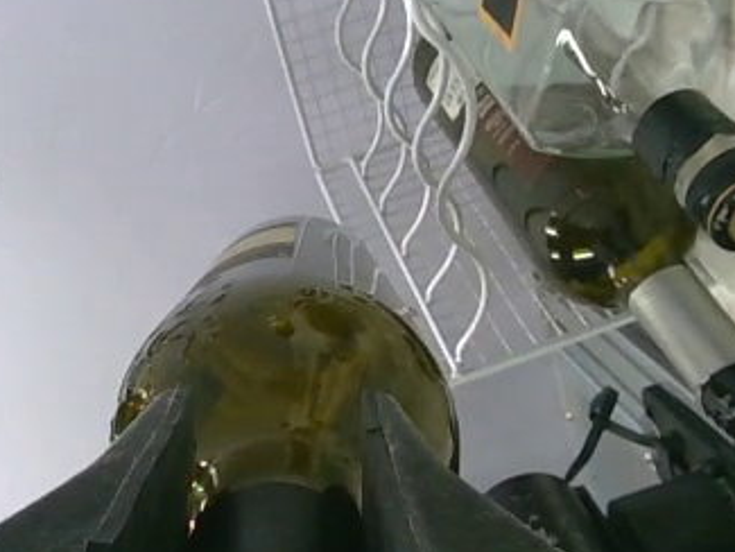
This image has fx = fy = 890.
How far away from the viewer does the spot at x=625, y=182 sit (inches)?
15.1 inches

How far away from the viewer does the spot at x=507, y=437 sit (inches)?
30.1 inches

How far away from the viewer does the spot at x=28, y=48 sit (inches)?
23.3 inches

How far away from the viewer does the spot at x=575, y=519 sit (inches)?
16.8 inches

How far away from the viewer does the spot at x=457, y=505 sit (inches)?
3.8 inches

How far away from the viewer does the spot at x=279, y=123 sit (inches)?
25.4 inches

